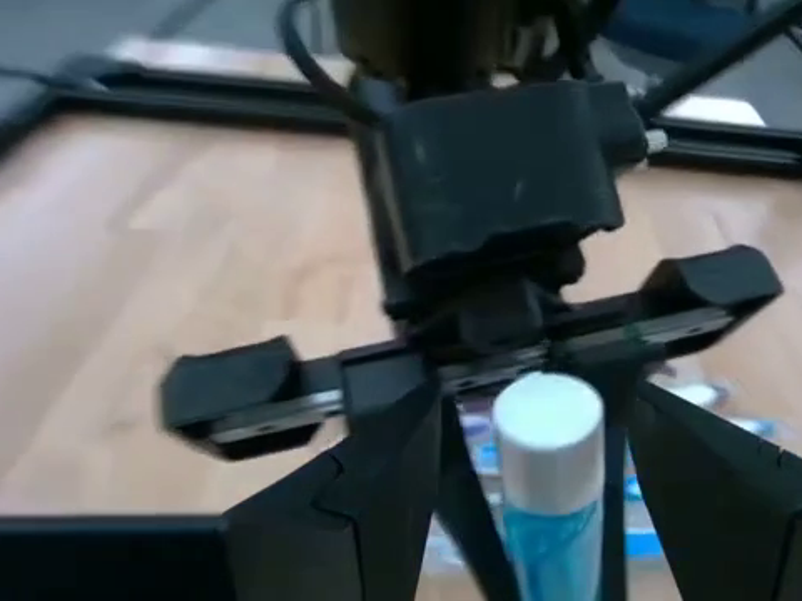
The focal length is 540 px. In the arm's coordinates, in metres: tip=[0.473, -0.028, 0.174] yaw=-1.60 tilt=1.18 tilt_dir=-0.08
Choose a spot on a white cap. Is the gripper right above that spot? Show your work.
White cap: at (548, 429)
Where the gripper would land: (526, 415)
Offset right in the image ≈ 0.004 m
Offset up in the image ≈ -0.004 m
Image right, in the arm's axes = (cos(yaw), sin(yaw)) = (cos(-1.60), sin(-1.60)) = (-0.029, -1.000)
Image up, in the arm's axes = (-sin(yaw), cos(yaw)) = (1.000, -0.029)
Move = offset right × image right + offset up × image up = 0.004 × (-0.029, -1.000) + (-0.004) × (1.000, -0.029) = (-0.004, -0.004) m
New position = tip + move = (0.473, -0.028) + (-0.004, -0.004) = (0.469, -0.032) m
Distance to move = √((-0.004)² + (-0.004)²) = 0.006 m
Lined up (within 0.02 m)? 0.006 < 0.02, so yes
